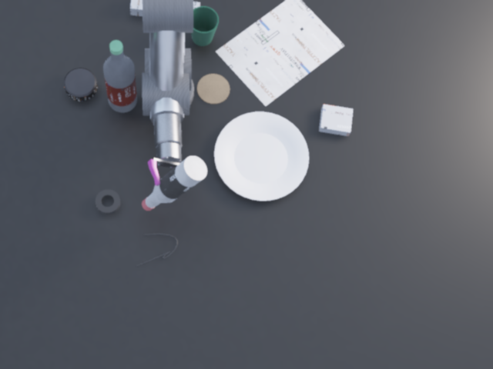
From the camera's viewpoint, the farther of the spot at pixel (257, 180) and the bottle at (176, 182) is the spot at pixel (257, 180).
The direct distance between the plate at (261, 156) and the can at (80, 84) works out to 51 cm.
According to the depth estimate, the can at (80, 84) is 214 cm from the camera.
